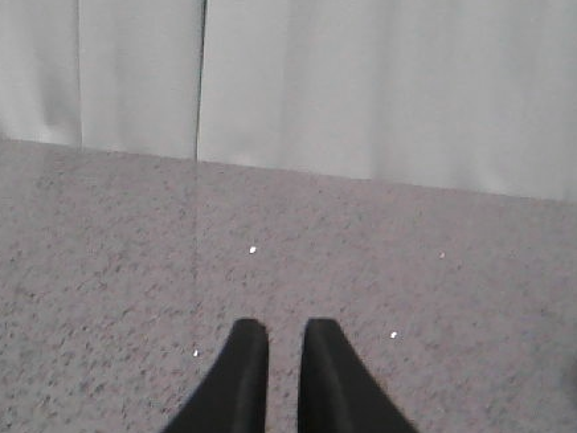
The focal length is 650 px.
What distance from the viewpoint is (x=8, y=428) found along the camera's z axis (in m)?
0.29

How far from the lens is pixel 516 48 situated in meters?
0.58

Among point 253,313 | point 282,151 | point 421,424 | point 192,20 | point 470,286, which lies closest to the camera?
point 421,424

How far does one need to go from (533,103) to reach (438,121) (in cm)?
8.6

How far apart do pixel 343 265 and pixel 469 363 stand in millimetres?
125

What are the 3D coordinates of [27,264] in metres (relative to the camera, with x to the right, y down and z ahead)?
(-0.169, 0.031, 0.427)

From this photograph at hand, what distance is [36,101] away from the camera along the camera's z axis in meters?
0.64

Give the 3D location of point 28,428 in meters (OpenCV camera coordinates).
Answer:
(-0.113, 0.092, 0.293)

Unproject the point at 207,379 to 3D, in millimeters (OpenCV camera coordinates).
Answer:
(-11, 22, 91)

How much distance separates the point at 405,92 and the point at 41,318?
0.39 metres

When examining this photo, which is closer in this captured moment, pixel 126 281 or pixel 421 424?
pixel 421 424

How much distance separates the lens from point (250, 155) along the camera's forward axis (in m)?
0.64

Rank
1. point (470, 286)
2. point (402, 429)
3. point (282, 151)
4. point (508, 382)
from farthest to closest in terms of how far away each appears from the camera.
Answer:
point (282, 151), point (470, 286), point (508, 382), point (402, 429)

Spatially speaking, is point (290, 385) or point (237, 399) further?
point (290, 385)

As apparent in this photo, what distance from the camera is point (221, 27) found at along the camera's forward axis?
23.48 inches

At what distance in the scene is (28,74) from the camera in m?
0.63

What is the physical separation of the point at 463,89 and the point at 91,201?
34.8 centimetres

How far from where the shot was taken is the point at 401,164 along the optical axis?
63.8cm

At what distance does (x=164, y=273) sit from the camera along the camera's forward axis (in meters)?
0.43

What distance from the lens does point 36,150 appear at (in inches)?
25.15

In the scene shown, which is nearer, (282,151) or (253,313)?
(253,313)

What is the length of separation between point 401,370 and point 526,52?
14.14 inches

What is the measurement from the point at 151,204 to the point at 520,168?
34.9 centimetres
